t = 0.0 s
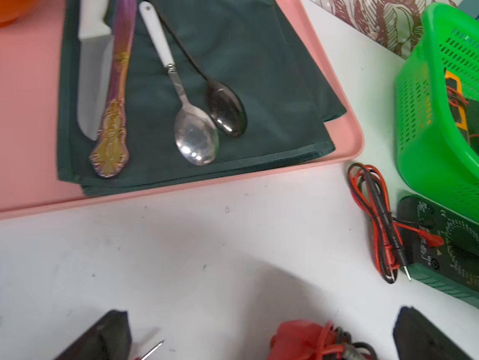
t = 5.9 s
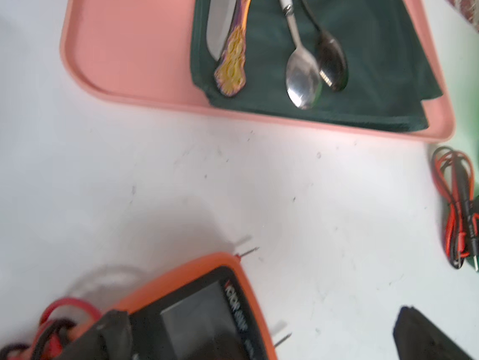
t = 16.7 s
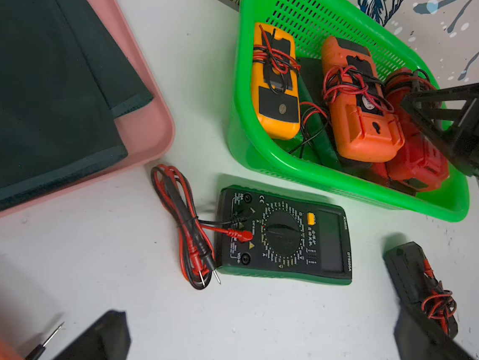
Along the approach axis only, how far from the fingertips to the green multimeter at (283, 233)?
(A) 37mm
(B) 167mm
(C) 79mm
(B)
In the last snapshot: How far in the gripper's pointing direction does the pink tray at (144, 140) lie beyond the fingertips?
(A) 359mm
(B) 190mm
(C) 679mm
(B)
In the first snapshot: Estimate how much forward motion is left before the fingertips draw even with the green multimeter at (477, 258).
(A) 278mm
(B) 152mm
(B)
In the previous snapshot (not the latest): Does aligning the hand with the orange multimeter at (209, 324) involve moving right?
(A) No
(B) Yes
(A)
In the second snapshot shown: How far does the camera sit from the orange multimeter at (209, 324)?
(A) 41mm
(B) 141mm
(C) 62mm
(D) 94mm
(B)
